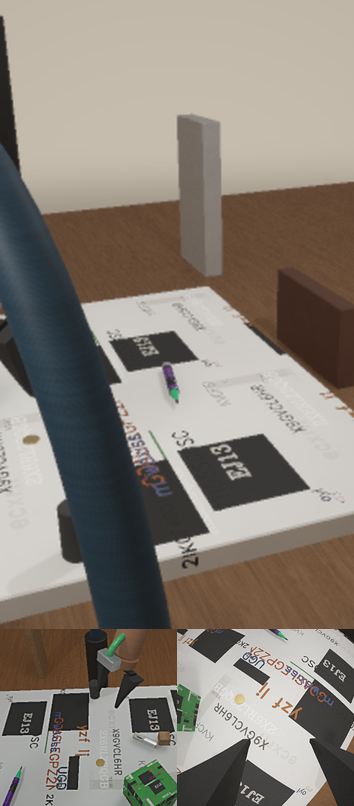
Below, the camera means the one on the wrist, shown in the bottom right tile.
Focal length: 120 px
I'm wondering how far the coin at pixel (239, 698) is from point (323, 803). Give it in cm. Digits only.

129.1

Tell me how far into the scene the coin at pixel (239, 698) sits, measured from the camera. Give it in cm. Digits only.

25.0

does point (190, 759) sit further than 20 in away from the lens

no

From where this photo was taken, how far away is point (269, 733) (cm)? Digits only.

24.3

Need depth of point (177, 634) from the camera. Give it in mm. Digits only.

286

